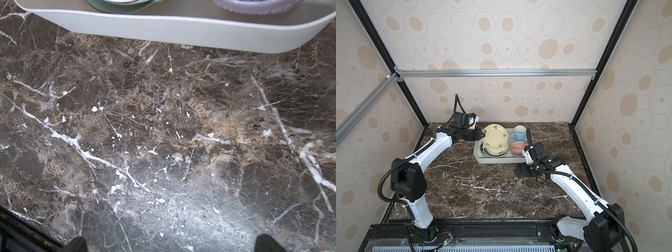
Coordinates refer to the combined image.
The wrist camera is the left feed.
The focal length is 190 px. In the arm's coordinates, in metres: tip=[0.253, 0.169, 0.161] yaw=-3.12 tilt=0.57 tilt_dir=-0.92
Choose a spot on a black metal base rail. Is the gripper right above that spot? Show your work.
Black metal base rail: at (19, 233)
Spot straight below the gripper: (213, 179)
Error right in the image ≈ -0.357 m
Error up in the image ≈ -0.122 m
Image right, in the arm's axes = (cos(yaw), sin(yaw)) = (cos(-3.12), sin(-3.12)) = (-1.000, -0.022)
Image up, in the arm's axes = (-sin(yaw), cos(yaw)) = (0.022, -1.000)
Move = error right × image right + error up × image up = -0.357 × (-1.000, -0.022) + (-0.122) × (0.022, -1.000) = (0.354, 0.130) m
New position = tip + move = (0.253, 0.169) + (0.354, 0.130) = (0.607, 0.299) m
Distance to move = √(0.354² + 0.130²) = 0.377 m
Lined up (within 0.02 m)? 0.377 ≥ 0.02, so no
